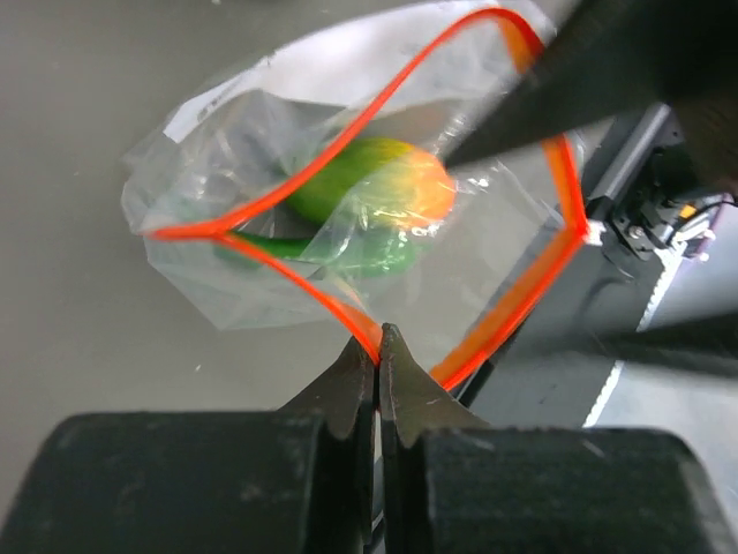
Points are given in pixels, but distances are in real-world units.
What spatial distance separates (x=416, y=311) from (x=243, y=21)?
0.237 metres

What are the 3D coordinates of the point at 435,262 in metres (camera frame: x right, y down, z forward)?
(0.048, -0.012, 0.359)

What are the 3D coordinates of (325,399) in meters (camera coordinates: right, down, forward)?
(-0.009, 0.024, 0.087)

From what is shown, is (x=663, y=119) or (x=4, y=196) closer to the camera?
(x=4, y=196)

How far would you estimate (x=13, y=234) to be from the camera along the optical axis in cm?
24.0

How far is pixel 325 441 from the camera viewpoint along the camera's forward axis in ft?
0.130

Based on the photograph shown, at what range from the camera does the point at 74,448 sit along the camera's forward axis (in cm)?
3.3

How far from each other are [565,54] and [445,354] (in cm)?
26.6

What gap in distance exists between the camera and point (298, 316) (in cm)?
30.6

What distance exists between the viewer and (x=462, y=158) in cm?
16.7

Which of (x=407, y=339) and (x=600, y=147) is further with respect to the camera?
(x=600, y=147)

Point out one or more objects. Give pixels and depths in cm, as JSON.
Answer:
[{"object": "orange-and-green fruit", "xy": [369, 186], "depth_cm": 28.5}]

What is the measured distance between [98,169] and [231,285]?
0.100 m

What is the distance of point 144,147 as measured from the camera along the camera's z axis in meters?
0.270

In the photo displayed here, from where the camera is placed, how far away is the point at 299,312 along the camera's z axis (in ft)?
1.001

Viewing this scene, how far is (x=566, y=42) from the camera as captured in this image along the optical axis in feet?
0.406

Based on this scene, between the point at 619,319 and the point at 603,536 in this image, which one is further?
the point at 619,319

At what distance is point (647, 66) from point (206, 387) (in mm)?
271
